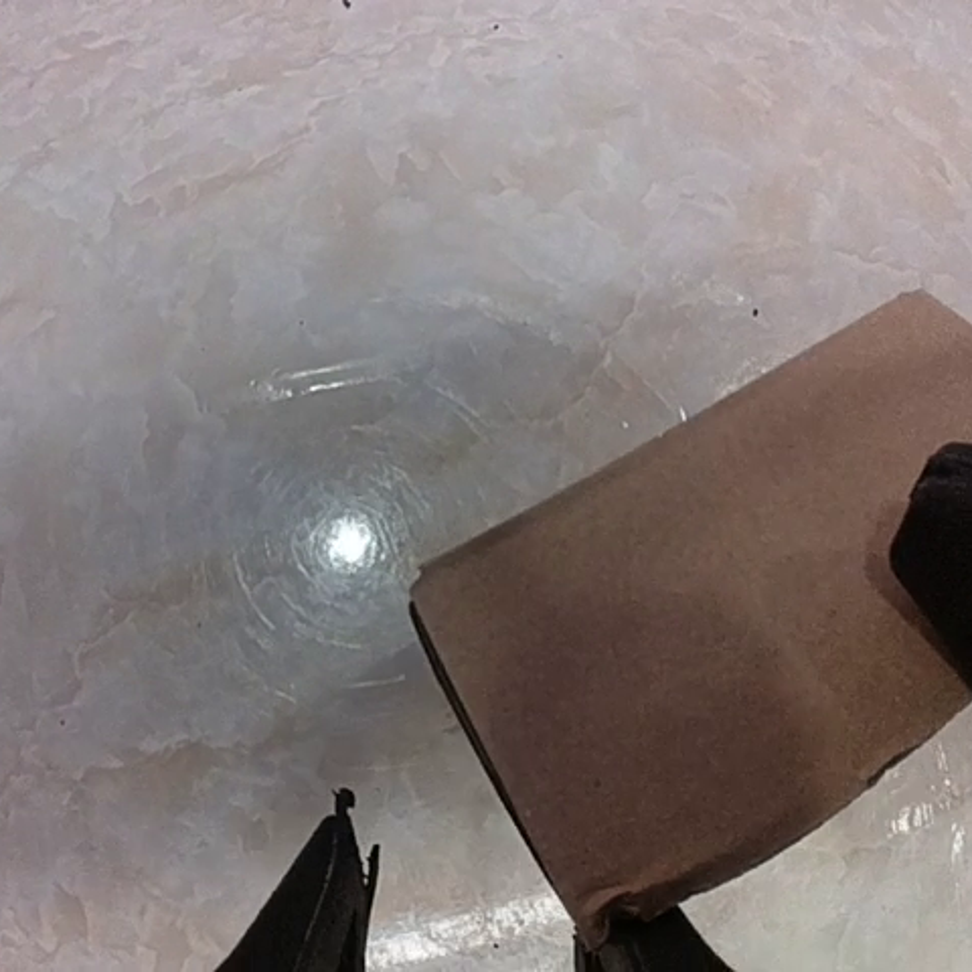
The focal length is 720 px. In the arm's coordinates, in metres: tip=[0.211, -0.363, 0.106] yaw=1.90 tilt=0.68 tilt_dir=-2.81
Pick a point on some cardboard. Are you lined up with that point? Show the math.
Cardboard: at (683, 657)
Going straight down, the gripper lands at: (465, 748)
Error right in the picture ≈ 0.028 m
Error up in the picture ≈ 0.026 m
Picture right, in the arm's axes = (cos(yaw), sin(yaw)) = (cos(1.90), sin(1.90)) = (-0.323, 0.946)
Picture up, in the arm's axes = (-sin(yaw), cos(yaw)) = (-0.946, -0.323)
Move = error right * picture right + error up * picture up = 0.028 * (-0.323, 0.946) + 0.026 * (-0.946, -0.323) = (-0.034, 0.018) m
Target = tip + move = (0.211, -0.363) + (-0.034, 0.018) = (0.177, -0.345) m
Length of the move = sqrt((-0.034)^2 + 0.018^2) = 0.038 m
Lined up (within 0.02 m)? 0.038 >= 0.02, so no
